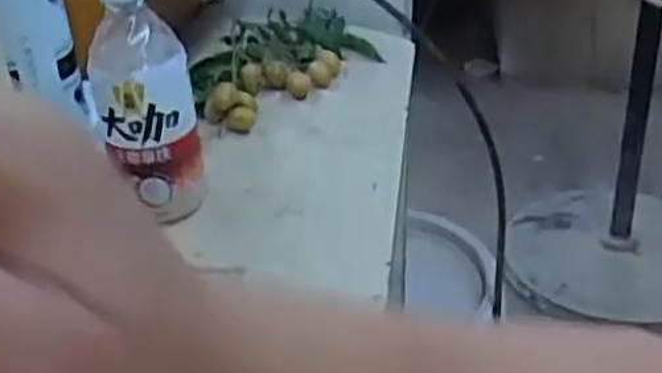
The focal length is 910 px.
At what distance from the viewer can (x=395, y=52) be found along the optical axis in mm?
872

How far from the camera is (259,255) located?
64.3 cm

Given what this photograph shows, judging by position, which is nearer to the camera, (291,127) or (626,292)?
(291,127)

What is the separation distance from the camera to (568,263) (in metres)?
1.627

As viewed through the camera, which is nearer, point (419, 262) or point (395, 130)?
point (395, 130)

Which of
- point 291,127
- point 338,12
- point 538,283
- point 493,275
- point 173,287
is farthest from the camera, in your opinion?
point 538,283

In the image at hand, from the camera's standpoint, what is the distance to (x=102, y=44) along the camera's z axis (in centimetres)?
62.2

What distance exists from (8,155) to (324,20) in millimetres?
772

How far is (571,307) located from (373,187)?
1006 millimetres

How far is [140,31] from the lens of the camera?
0.616m

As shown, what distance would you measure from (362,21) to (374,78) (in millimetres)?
87

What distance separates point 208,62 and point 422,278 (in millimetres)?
424

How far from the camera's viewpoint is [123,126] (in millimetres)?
626

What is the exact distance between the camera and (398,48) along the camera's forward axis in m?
0.879

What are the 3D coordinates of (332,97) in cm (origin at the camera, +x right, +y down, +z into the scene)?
(0.1, -7.9, 81.3)

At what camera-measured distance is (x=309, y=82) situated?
2.718 ft

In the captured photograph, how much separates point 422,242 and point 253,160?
1.430 ft

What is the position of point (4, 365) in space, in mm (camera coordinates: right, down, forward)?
(-50, 27, 139)

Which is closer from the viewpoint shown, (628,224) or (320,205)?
(320,205)

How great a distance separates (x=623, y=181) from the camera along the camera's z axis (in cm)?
165.5

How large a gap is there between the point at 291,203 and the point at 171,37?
156mm

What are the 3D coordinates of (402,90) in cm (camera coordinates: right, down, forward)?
(6.4, -8.5, 81.6)

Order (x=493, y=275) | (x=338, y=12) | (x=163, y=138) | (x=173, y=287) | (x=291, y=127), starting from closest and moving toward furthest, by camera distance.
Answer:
(x=173, y=287) < (x=163, y=138) < (x=291, y=127) < (x=338, y=12) < (x=493, y=275)
